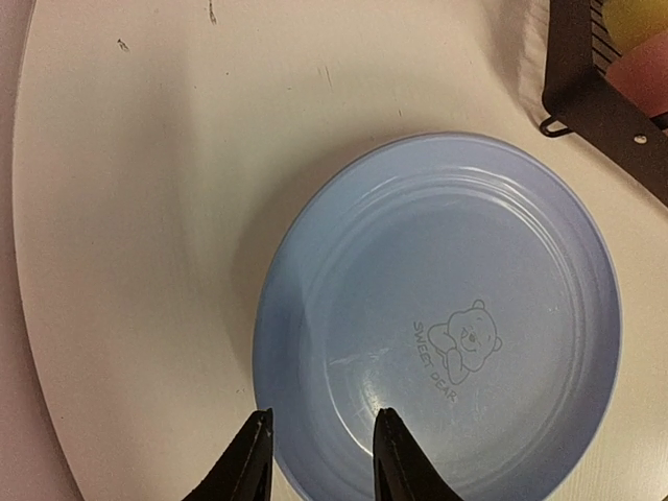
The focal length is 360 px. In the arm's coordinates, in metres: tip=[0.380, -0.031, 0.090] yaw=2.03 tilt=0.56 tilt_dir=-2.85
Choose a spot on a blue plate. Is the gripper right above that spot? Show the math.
Blue plate: pixel (442, 286)
Where the gripper would land: (311, 381)
Offset right in the image ≈ 0.063 m
Offset up in the image ≈ 0.040 m
Image right, in the arm's axes = (cos(yaw), sin(yaw)) = (cos(2.03), sin(2.03)) = (-0.443, 0.896)
Image up, in the arm's axes = (-sin(yaw), cos(yaw)) = (-0.896, -0.443)
Move = offset right * image right + offset up * image up = 0.063 * (-0.443, 0.896) + 0.040 * (-0.896, -0.443) = (-0.064, 0.039) m
New position = tip + move = (0.380, -0.031) + (-0.064, 0.039) = (0.316, 0.008) m
Length of the move = sqrt((-0.064)^2 + 0.039^2) = 0.075 m
Lined up (within 0.02 m)? 0.075 >= 0.02, so no
